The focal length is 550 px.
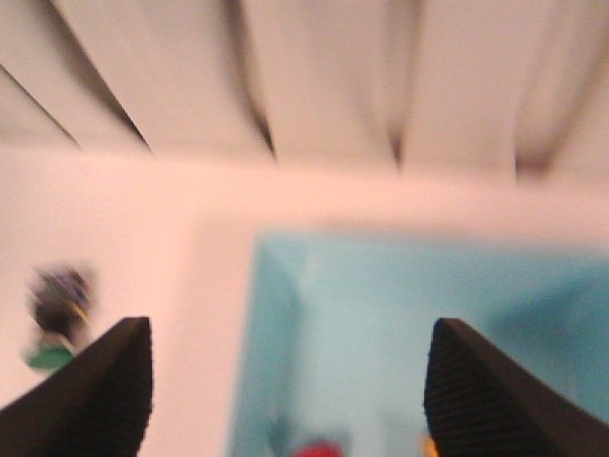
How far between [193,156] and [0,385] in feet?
0.837

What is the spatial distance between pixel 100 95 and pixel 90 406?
0.434m

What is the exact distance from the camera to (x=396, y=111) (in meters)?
0.453

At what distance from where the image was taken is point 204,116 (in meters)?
0.471

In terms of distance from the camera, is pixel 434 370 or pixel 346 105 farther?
pixel 346 105

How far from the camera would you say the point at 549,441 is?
0.071m

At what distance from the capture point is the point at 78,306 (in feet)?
1.491

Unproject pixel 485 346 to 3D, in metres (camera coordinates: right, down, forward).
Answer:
(0.032, 0.021, 0.100)

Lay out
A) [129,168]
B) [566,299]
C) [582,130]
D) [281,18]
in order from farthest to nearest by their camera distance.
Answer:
[129,168]
[582,130]
[566,299]
[281,18]

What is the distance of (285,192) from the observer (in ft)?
1.666

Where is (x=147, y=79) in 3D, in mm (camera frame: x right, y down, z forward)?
(-121, -114, 425)

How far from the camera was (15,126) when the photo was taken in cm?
54.4

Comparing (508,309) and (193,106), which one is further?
(193,106)

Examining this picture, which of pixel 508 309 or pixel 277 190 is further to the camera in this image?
pixel 277 190

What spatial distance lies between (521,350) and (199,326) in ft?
0.817

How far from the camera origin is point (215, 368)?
0.437 meters

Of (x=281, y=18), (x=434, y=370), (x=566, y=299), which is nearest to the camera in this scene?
(x=434, y=370)

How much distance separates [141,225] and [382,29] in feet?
0.900

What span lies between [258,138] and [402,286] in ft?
0.634

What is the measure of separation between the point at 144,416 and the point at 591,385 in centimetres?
35.7

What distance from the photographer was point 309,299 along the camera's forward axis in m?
0.446

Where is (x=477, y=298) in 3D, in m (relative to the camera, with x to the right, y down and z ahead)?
(0.125, 0.051, 0.409)

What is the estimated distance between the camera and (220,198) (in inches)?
20.16
